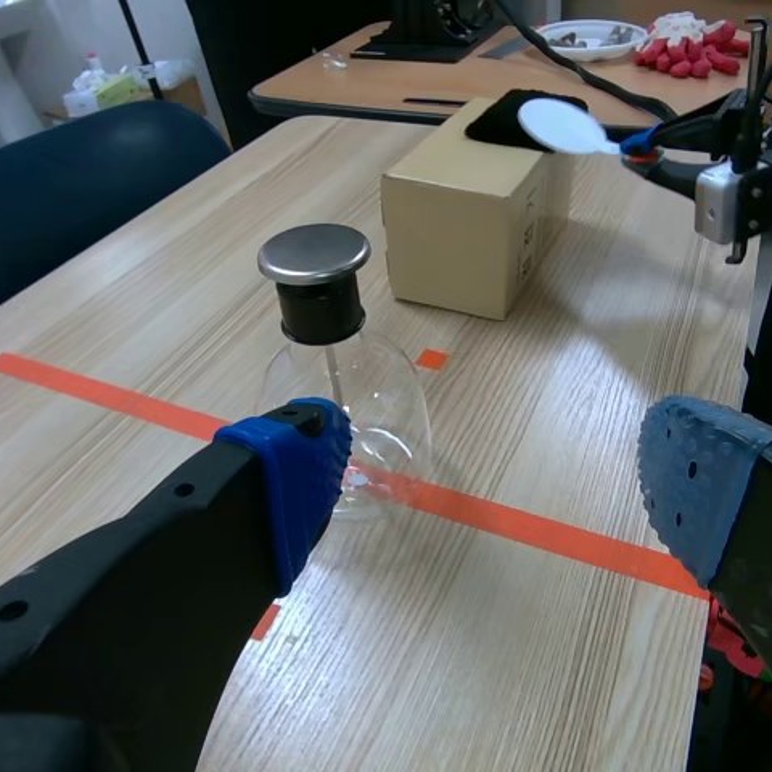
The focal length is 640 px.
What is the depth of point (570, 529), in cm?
34.6
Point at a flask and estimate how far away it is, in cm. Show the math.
Pixel: (336, 361)
Edges: (259, 400), (398, 349)
Size in pixels = sqrt((398 - 259)**2 + (400 - 349)**2) = 148 px
Actual size ~ 7.6 cm
Depth = focal length * actual size / size in pixels = 640 * 7.6 / 148 = 32.9 cm
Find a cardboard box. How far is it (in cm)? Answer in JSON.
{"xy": [473, 209], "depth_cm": 42.8}
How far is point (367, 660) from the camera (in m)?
0.298
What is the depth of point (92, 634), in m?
0.069
